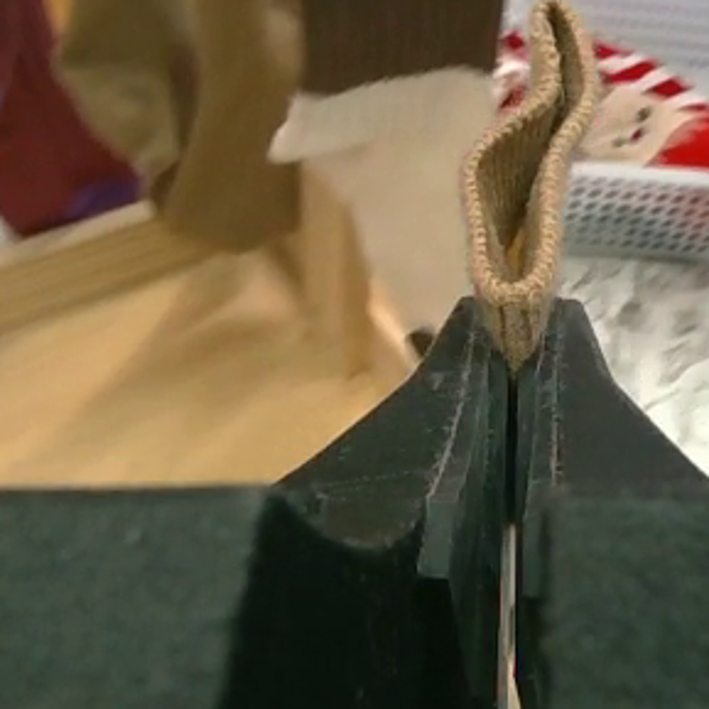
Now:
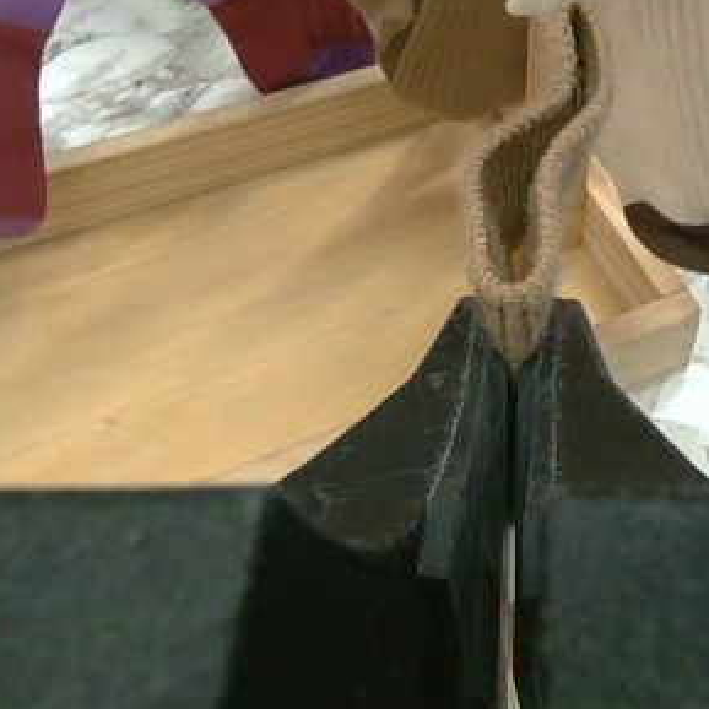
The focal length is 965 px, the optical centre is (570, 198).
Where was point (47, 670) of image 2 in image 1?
on the gripper
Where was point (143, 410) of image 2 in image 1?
out of view
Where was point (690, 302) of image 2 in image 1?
hidden
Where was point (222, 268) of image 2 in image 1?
out of view
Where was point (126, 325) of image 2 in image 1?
out of view
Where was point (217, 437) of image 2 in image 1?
out of view
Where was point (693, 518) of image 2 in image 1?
on the gripper
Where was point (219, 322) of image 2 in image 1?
out of view
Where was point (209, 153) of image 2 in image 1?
out of view
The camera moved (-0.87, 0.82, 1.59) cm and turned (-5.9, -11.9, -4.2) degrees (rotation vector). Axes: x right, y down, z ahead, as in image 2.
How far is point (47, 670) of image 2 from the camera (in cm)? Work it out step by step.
Match in image 1: it moves with the camera, so can't triangulate
Estimated depth ≈ 3.1 cm
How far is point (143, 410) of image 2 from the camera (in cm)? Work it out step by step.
Match in image 1: out of view, so can't triangulate
Estimated depth ≈ 46.8 cm
